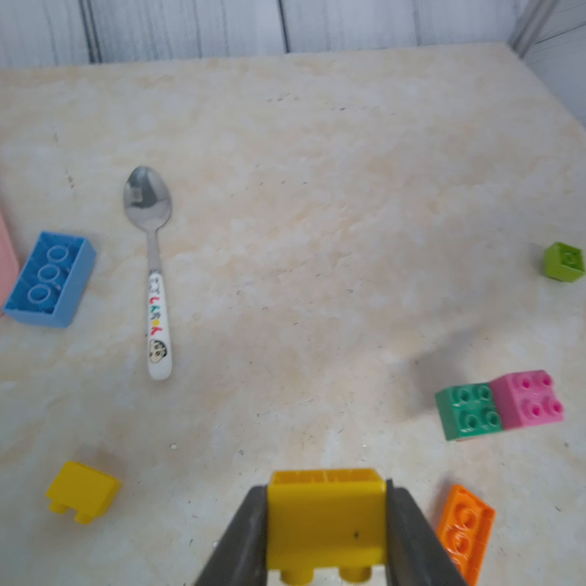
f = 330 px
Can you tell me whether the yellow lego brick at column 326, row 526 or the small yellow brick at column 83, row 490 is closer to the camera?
the yellow lego brick
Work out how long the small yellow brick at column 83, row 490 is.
39 mm
